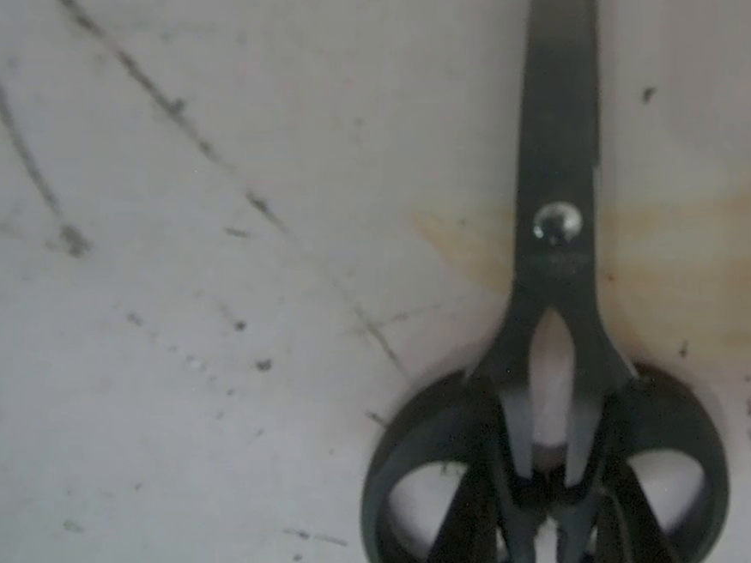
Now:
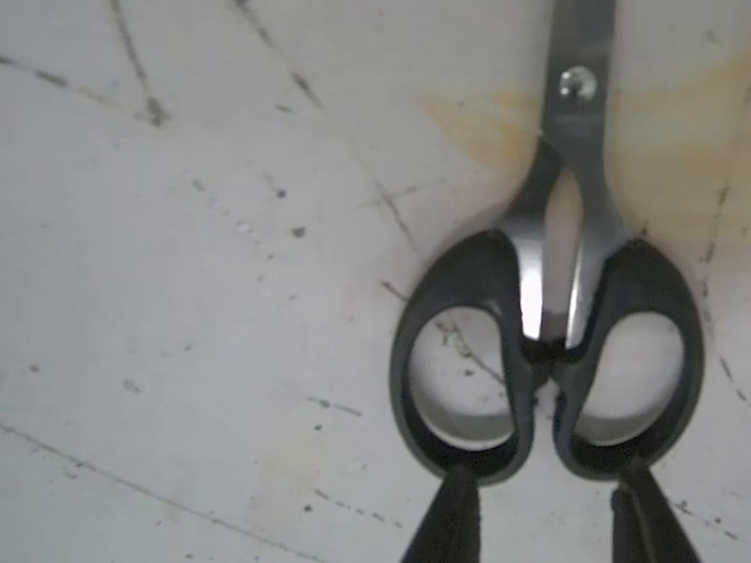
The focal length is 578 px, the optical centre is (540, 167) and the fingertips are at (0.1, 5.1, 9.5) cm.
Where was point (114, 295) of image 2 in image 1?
[41, 438]
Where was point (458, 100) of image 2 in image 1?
[458, 218]
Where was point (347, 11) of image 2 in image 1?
[311, 120]
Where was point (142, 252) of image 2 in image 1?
[71, 392]
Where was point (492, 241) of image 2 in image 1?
[467, 391]
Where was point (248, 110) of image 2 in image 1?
[191, 235]
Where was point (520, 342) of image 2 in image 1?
[510, 486]
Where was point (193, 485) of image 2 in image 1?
out of view
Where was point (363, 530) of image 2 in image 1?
out of view
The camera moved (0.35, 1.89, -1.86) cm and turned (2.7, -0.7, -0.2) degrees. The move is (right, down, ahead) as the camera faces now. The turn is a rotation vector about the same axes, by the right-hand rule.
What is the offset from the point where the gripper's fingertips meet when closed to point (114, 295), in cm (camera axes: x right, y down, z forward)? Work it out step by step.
Match in image 1: (41, 438)
Lens distortion: small
With the camera's turn undone = (41, 438) rotated by (-2.7, 0.7, 0.2) degrees = (41, 467)
Shift in y = 467 − 295 = 172 px
Pixels from centre = 467 − 167 = 300 px
Depth = (focal length × move down − pixels from centre × move ahead) ÷ shift = (578 × 1.89 − 300 × (-1.86)) ÷ 172 = (1092.42 − (-558)) ÷ 172 = 1650.42 ÷ 172 = 9.6 cm
Right of the camera = (x − centre x) × depth ÷ focal length = (114 − 540) × 9.6 ÷ 578 = -7.1 cm
Down from the camera = (y − centre y) × depth ÷ focal length = (295 − 167) × 9.6 ÷ 578 = 2.1 cm
From the fingertips = (right, down, depth) − fingertips = (-7.1, 2.1, 9.6) − (0.1, 5.1, 9.5) = (-7.2, -3.0, 0.1) cm
Between the fingers? no
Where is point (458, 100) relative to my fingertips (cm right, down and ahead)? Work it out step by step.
Match in image 1: (458, 218)
Lens distortion: small
With the camera's turn undone = (458, 218) rotated by (-2.7, 0.7, 0.2) degrees = (465, 245)
Shift in y = 245 − 100 = 145 px
Pixels from centre = 245 − 167 = 78 px
Depth = (focal length × move down − pixels from centre × move ahead) ÷ shift = (578 × 1.89 − 78 × (-1.86)) ÷ 145 = (1092.42 − (-145.08)) ÷ 145 = 1237.5 ÷ 145 = 8.5 cm
Right of the camera = (x − centre x) × depth ÷ focal length = (458 − 540) × 8.5 ÷ 578 = -1.2 cm
Down from the camera = (y − centre y) × depth ÷ focal length = (100 − 167) × 8.5 ÷ 578 = -1.0 cm
From the fingertips = (right, down, depth) − fingertips = (-1.2, -1.0, 8.5) − (0.1, 5.1, 9.5) = (-1.3, -6.1, -1.0) cm
Between the fingers? no
